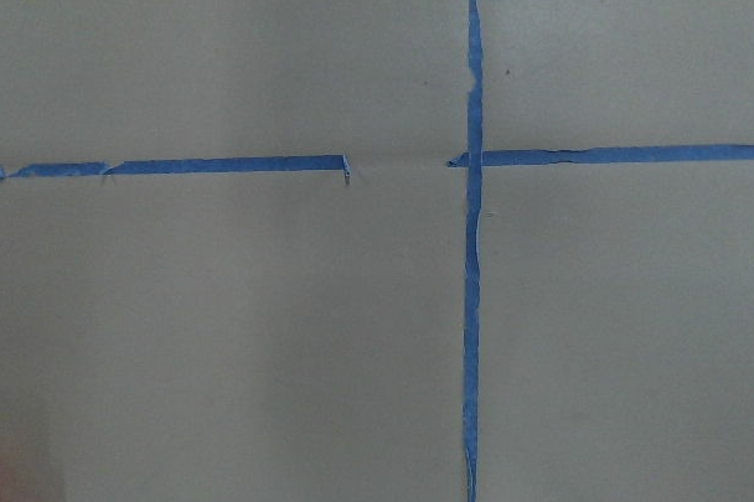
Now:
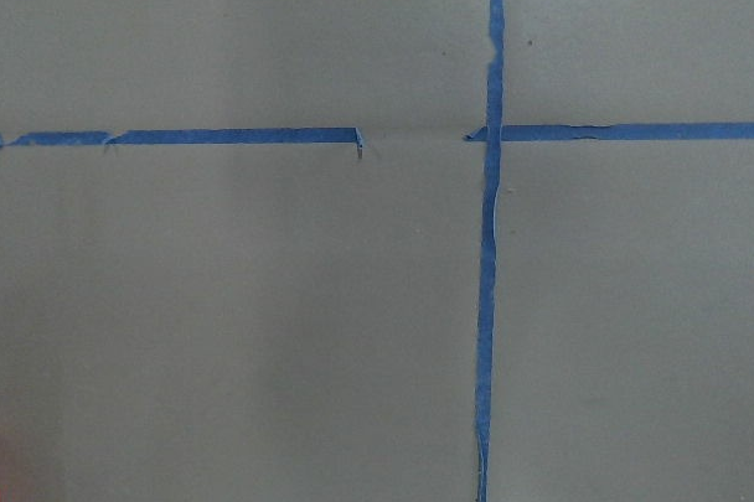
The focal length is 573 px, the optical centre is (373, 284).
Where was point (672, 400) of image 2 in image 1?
[653, 414]
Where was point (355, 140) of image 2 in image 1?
[342, 167]
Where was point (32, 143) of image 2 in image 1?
[33, 174]
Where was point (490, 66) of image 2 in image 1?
[470, 95]
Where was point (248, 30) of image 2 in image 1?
[239, 64]
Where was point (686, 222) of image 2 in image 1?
[661, 241]
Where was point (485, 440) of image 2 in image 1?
[473, 455]
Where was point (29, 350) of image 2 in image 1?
[30, 374]
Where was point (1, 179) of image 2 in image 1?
[3, 209]
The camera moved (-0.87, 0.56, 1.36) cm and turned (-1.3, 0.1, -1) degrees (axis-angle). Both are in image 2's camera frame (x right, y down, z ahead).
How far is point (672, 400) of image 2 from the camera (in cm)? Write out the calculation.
In image 1: (653, 414)
Lens distortion: small
Without the rotation = (653, 414) rotated by (1.3, -0.1, 1) degrees = (648, 405)
Disparity in x = 648 - 672 = -24 px
Pixels from centre = 648 - 373 = 275 px
Depth = (focal length * move right - pixels from centre * move ahead) / disparity = (573 * (-0.87) - 275 * 1.36) / (-24) = (-498.51 - 374) / (-24) = -872.51 / (-24) = 36.4 cm
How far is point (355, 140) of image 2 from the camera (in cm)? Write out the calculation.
In image 1: (342, 167)
Lens distortion: small
Without the rotation = (342, 167) rotated by (1.3, -0.1, 1) degrees = (343, 153)
Disparity in y = 153 - 140 = 13 px
Pixels from centre = 153 - 284 = -131 px
Depth = (focal length * move down - pixels from centre * move ahead) / disparity = (573 * 0.56 - (-131) * 1.36) / 13 = (320.88 - (-178.16)) / 13 = 499.04 / 13 = 38.4 cm
